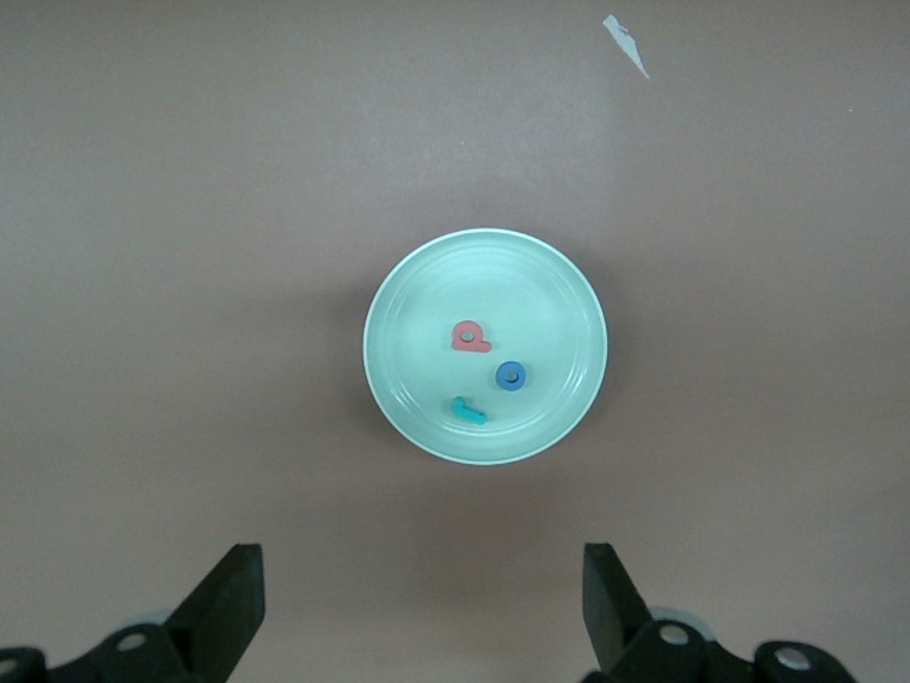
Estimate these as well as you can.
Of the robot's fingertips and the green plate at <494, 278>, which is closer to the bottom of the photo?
the robot's fingertips
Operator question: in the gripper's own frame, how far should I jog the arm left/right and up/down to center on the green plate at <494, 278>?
1.5 inches right, then 3.7 inches up
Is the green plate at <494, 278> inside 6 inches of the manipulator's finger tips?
nope
